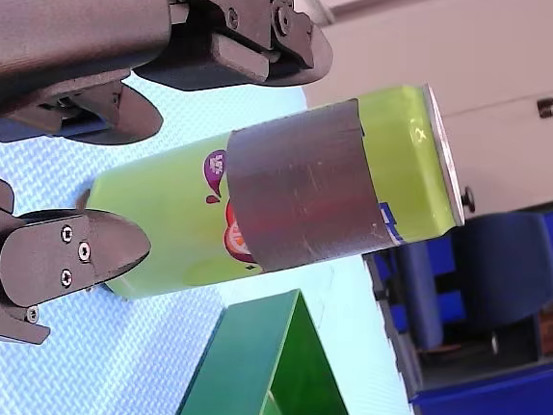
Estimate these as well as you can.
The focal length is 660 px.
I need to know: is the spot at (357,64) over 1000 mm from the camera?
yes
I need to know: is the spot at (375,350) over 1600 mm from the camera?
no
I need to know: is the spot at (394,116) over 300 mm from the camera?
no
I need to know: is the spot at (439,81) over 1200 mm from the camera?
yes
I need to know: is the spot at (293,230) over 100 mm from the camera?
yes
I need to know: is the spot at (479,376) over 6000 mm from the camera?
no
